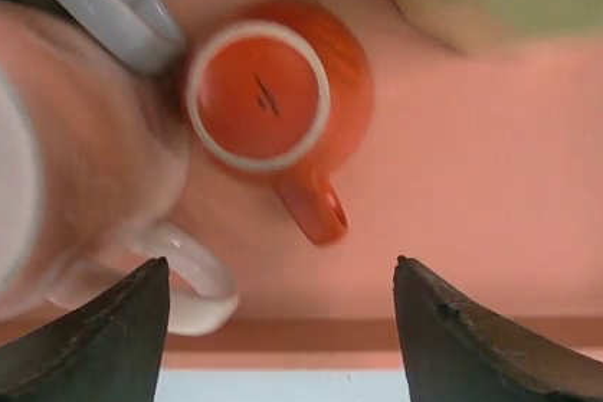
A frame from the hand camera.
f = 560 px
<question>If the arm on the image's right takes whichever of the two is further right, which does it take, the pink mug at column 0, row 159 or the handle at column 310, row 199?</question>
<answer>the handle</answer>
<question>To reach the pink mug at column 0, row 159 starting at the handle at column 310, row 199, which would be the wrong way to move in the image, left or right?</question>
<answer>right</answer>
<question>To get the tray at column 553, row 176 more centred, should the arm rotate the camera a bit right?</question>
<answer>yes</answer>
